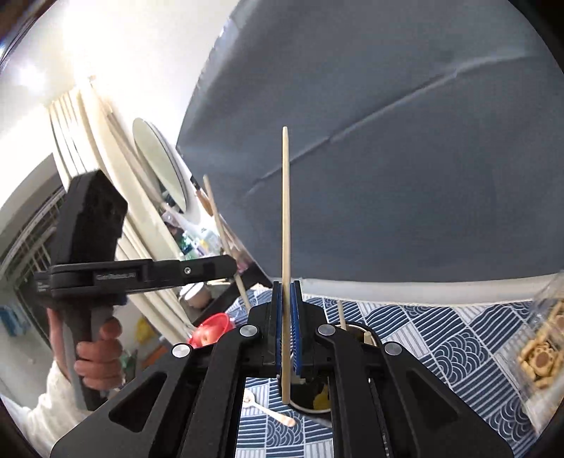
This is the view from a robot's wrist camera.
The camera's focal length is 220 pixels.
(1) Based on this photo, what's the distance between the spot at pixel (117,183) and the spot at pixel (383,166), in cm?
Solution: about 140.3 cm
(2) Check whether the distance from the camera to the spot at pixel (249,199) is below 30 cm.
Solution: nope
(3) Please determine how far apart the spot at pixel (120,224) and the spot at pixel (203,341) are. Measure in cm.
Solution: about 46.7 cm
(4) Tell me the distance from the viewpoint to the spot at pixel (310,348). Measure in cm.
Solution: about 7.4 cm
